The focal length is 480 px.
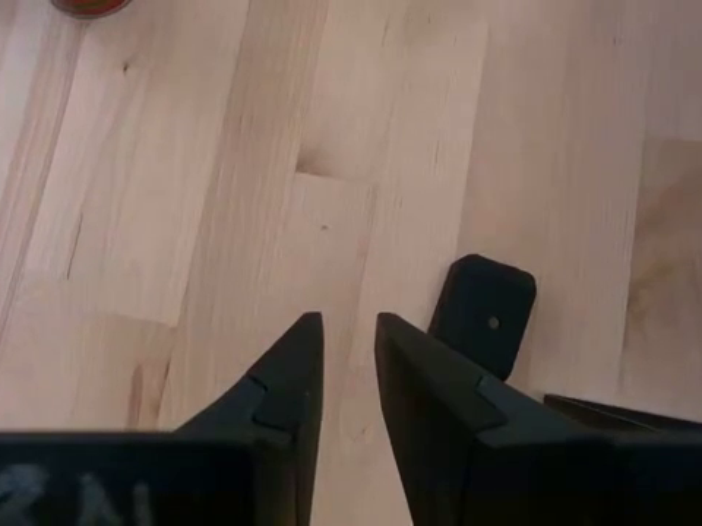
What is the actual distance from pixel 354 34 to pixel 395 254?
13.4 cm

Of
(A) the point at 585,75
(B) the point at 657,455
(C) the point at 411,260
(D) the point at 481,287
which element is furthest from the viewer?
(A) the point at 585,75

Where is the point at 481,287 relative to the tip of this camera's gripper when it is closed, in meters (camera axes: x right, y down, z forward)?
(0.065, -0.006, 0.133)

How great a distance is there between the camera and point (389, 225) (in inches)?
10.42

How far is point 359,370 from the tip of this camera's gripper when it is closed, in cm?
14.9

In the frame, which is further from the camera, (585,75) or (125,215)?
(585,75)

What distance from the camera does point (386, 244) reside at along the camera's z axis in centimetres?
26.3

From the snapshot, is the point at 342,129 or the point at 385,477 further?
the point at 342,129

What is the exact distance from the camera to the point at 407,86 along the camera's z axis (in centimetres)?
27.5

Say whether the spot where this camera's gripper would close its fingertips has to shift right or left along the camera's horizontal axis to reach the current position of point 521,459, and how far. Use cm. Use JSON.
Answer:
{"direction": "right", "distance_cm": 1.9}

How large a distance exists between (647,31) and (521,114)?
0.300 feet

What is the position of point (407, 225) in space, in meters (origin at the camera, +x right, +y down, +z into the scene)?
(0.030, -0.021, 0.265)

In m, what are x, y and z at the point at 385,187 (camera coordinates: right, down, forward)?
(0.018, -0.042, 0.267)

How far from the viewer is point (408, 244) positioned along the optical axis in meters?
0.264

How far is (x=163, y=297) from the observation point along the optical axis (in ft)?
0.824

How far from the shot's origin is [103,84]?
0.265m

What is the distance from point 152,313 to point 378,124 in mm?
166

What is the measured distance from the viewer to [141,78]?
0.874ft

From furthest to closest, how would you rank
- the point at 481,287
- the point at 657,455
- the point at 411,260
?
the point at 411,260 → the point at 481,287 → the point at 657,455

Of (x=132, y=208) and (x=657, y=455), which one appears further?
(x=132, y=208)

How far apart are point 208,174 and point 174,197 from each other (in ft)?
0.077

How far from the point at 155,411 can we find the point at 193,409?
21mm

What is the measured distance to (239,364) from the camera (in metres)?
0.249

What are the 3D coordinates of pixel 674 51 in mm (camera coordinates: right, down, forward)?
(187, -123, 289)

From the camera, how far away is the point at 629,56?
0.286 m

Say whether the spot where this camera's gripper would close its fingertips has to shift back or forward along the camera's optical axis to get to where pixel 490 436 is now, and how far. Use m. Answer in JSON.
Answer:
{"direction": "back", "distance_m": 0.050}

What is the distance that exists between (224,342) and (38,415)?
0.109m
